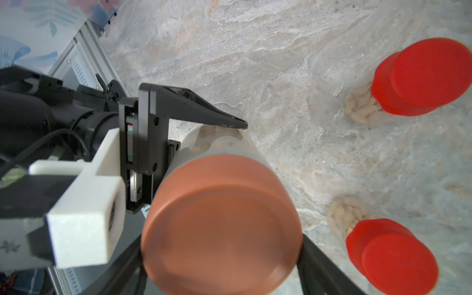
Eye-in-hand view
To center the brown lid on the tool axis, the gripper moves 0.1 inches left and 0.7 inches up.
From the end effector fingertips to the jar @ (x=397, y=263) it is 8.2 inches.
The camera sees the brown lid at a depth of 3.1 inches.
